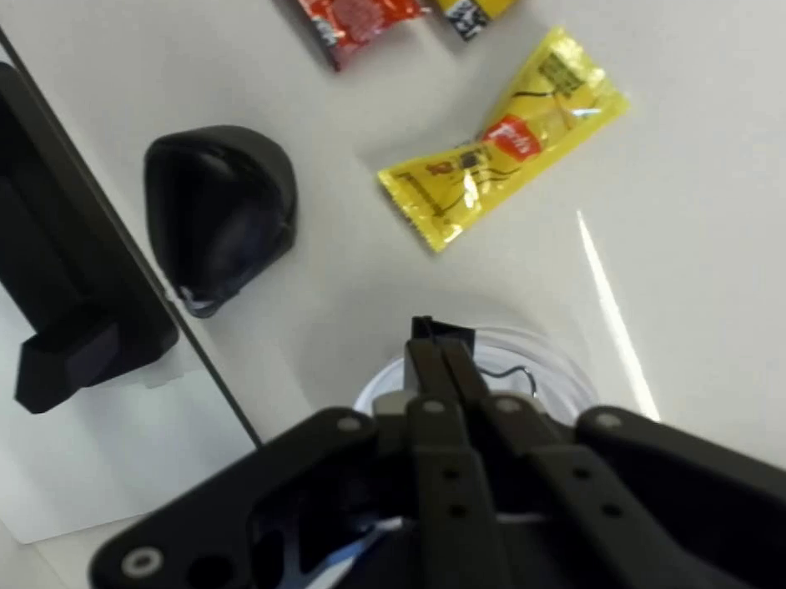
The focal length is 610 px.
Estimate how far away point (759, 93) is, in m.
0.183
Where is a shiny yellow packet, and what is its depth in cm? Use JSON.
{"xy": [561, 103], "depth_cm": 19.0}
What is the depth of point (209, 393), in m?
0.287
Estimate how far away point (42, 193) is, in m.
0.245
